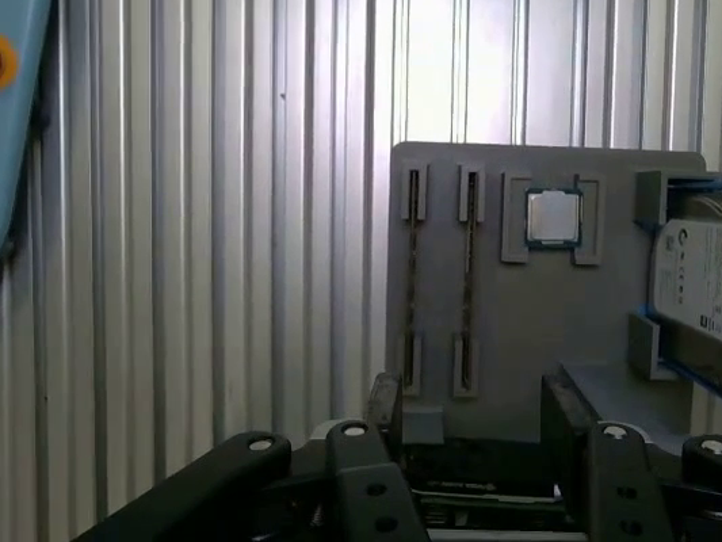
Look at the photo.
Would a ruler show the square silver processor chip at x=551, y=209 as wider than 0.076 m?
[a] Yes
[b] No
b
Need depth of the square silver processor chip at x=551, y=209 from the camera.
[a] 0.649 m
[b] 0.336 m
b
